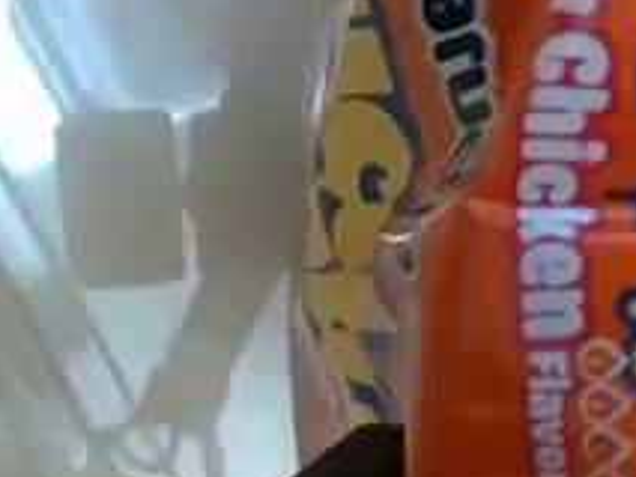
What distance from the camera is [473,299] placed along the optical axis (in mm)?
73

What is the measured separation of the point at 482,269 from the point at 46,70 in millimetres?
136

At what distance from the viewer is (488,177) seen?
2.91 inches

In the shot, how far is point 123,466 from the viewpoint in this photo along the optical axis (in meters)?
0.20

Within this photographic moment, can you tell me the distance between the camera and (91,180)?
7.61 inches

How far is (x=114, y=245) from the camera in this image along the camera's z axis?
0.20 m

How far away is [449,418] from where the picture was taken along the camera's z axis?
7.4 cm

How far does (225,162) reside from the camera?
0.632 ft

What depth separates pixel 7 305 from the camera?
197 mm

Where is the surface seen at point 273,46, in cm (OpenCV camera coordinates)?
(-0.7, -3.6, 18.9)

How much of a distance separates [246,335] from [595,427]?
5.31 inches

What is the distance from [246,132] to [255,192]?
0.038 feet

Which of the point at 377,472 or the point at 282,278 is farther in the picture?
the point at 282,278

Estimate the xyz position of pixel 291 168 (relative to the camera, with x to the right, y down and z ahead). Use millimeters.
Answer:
(-4, -13, 193)

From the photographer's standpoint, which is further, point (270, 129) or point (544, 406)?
point (270, 129)

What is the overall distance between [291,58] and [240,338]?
56 millimetres

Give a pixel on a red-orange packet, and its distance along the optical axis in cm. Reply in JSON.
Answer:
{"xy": [604, 380], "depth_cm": 6.8}
